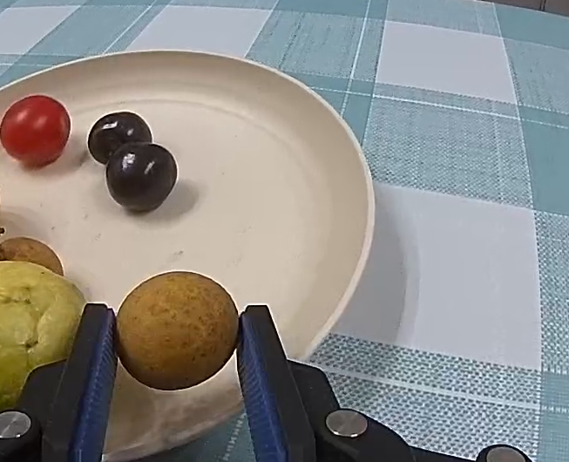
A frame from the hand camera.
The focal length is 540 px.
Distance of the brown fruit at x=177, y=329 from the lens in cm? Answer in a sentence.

The brown fruit at x=177, y=329 has a depth from the camera of 11.0 centimeters.

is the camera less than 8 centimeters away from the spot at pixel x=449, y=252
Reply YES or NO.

NO.

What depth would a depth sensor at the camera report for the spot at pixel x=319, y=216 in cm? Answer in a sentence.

The depth of the spot at pixel x=319, y=216 is 18.8 centimeters.

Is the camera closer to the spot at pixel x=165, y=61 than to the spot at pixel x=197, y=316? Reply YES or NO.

NO.

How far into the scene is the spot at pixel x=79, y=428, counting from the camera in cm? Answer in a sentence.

Judging by eye, the spot at pixel x=79, y=428 is 7.7 centimeters from the camera.

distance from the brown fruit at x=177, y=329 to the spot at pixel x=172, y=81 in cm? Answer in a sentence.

Taking depth into account, the brown fruit at x=177, y=329 and the spot at pixel x=172, y=81 are 16.0 centimeters apart.

